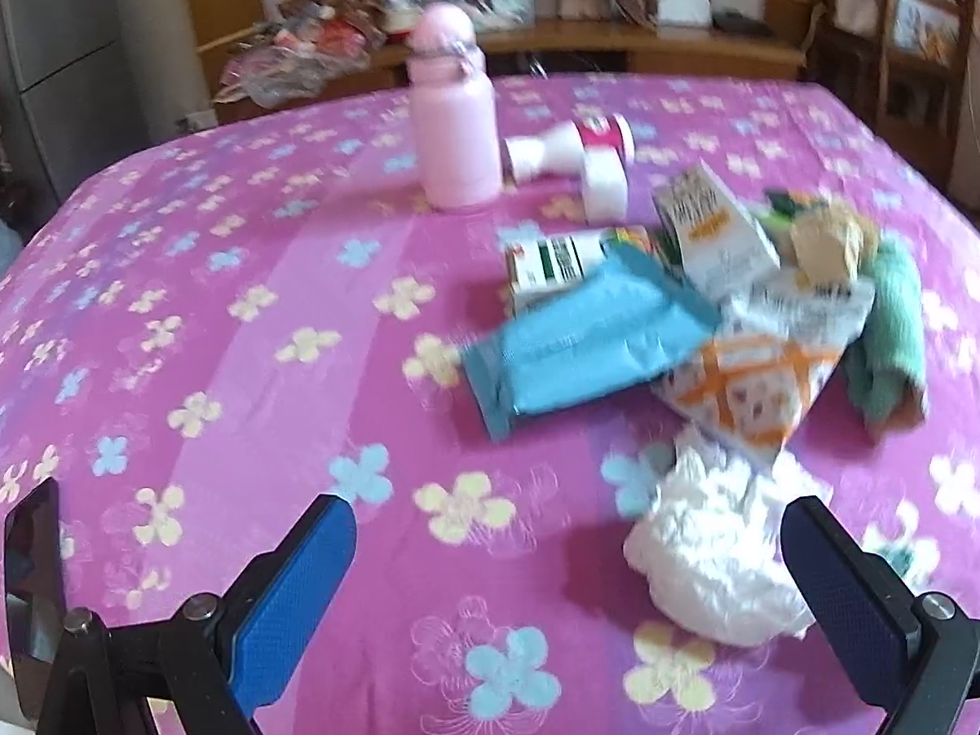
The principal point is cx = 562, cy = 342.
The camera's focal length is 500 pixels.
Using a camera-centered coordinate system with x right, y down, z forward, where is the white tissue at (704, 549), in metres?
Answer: 0.050, 0.069, 0.166
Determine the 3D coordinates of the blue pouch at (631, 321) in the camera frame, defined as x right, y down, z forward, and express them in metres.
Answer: 0.033, -0.017, 0.240
